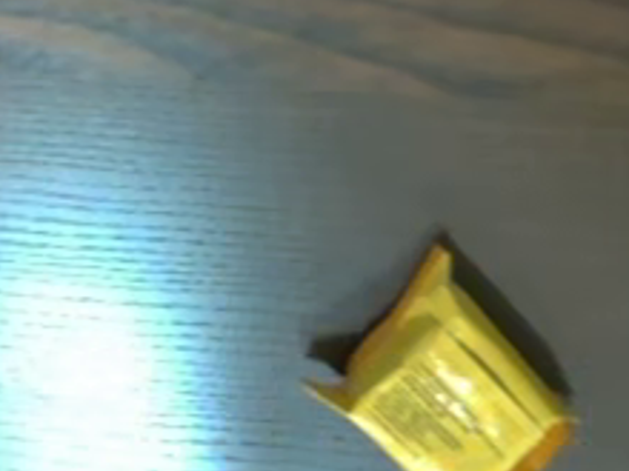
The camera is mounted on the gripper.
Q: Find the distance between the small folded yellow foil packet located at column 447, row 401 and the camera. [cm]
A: Estimated at 28.5 cm.
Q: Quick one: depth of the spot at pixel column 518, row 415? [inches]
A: I'd say 11.5 in.
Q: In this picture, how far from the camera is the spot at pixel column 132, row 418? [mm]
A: The spot at pixel column 132, row 418 sits about 308 mm away.
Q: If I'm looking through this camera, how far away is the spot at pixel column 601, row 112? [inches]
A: It's 11.4 in away.
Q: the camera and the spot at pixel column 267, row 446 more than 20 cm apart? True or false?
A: True
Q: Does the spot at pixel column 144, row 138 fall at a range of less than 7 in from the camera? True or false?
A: False
